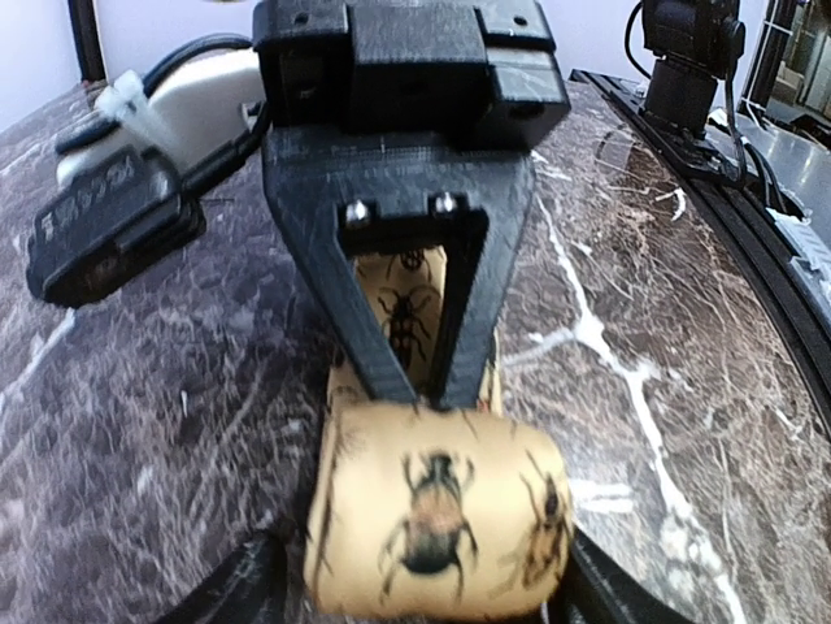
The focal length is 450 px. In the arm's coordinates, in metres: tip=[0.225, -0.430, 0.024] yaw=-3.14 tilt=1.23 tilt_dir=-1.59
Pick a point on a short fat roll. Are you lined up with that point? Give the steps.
Short fat roll: pixel (434, 520)
Going straight down, the gripper lands at: (415, 550)
Offset right in the image ≈ 0.001 m
Offset up in the image ≈ -0.004 m
Image right, in the arm's axes = (cos(yaw), sin(yaw)) = (cos(-3.14), sin(-3.14)) = (-1.000, -0.002)
Image up, in the arm's axes = (-sin(yaw), cos(yaw)) = (0.002, -1.000)
Move = offset right × image right + offset up × image up = 0.001 × (-1.000, -0.002) + (-0.004) × (0.002, -1.000) = (-0.001, 0.004) m
Target = tip + move = (0.225, -0.430) + (-0.001, 0.004) = (0.224, -0.426) m
Length of the move = √((-0.001)² + 0.004²) = 0.004 m
Lined up (within 0.02 m)? 0.004 < 0.02, so yes
